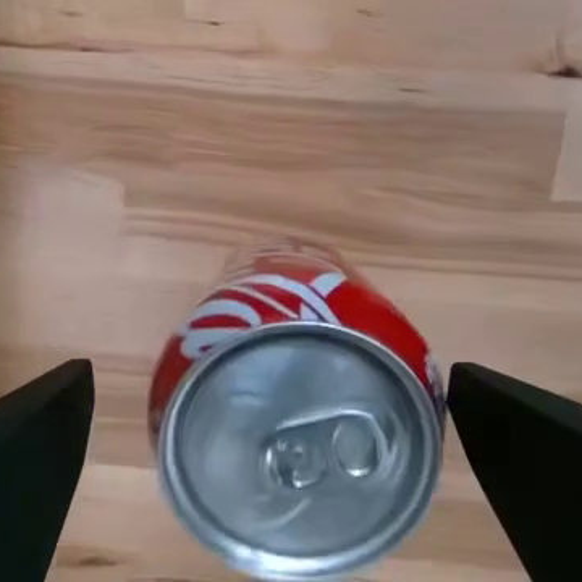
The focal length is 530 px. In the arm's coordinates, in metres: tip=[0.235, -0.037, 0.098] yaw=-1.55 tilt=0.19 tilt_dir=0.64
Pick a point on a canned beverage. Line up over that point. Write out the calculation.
Canned beverage: at (298, 388)
Going straight down, the gripper lands at: (284, 380)
Offset right in the image: about 0.002 m
Offset up in the image: about 0.003 m
Image right, in the arm's axes = (cos(yaw), sin(yaw)) = (cos(-1.55), sin(-1.55)) = (0.021, -1.000)
Image up, in the arm's axes = (-sin(yaw), cos(yaw)) = (1.000, 0.021)
Move = offset right * image right + offset up * image up = 0.002 * (0.021, -1.000) + 0.003 * (1.000, 0.021) = (0.003, -0.002) m
Target = tip + move = (0.235, -0.037) + (0.003, -0.002) = (0.238, -0.039) m
Distance to move = sqrt(0.003^2 + (-0.002)^2) = 0.004 m
Already lined up (within 0.02 m)? 0.004 < 0.02, so yes
